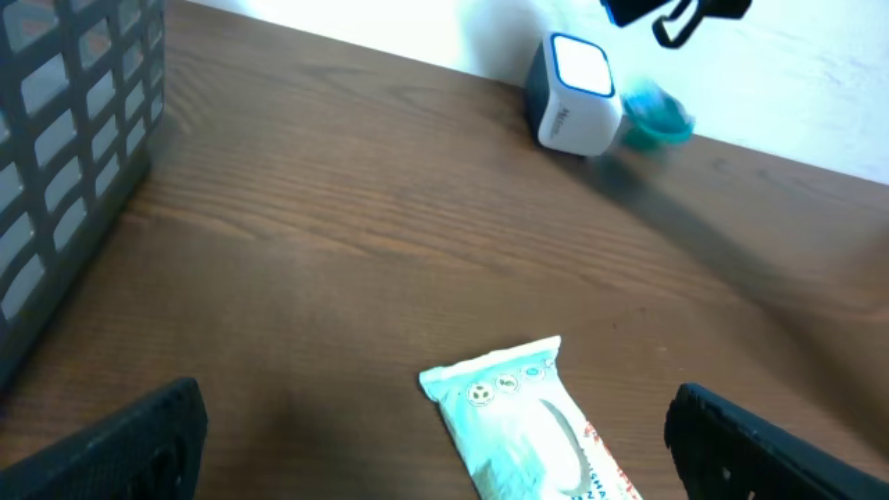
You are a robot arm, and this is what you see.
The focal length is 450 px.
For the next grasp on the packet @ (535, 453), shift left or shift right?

With the gripper as reference, the packet @ (535, 453) sits to the right.

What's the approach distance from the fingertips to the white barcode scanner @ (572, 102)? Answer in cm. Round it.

To be level with the white barcode scanner @ (572, 102), the gripper must still advance 41cm.

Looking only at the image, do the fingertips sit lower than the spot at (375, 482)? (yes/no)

No.

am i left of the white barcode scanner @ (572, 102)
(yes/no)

Yes.

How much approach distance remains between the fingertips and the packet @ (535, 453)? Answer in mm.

Projected onto the approach axis, the distance from the fingertips to the packet @ (535, 453) comes to 73mm.

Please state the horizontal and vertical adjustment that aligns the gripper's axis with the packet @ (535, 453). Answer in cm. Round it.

Aligning the claw with the packet @ (535, 453) in the gripper's own frame takes 4cm to the right and 10cm down.

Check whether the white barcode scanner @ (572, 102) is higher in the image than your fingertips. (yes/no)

Yes.

